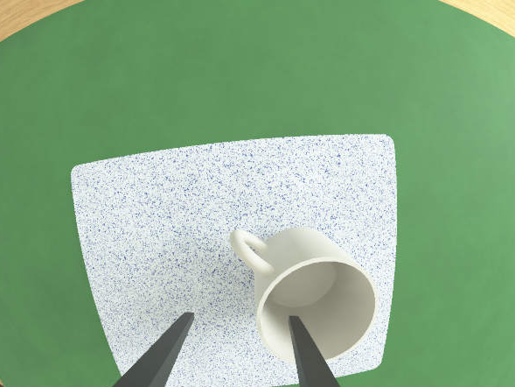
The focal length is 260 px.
Operator: The mug — how far ahead of the fingertips along the approach axis, in cm?
Robot: 9.5 centimeters
Operator: The spot at pixel 214,112 — how far ahead of the fingertips along the approach axis, in cm?
Robot: 8.7 centimeters
Operator: The spot at pixel 336,118 — how far ahead of the fingertips along the approach axis, in cm?
Robot: 9.1 centimeters
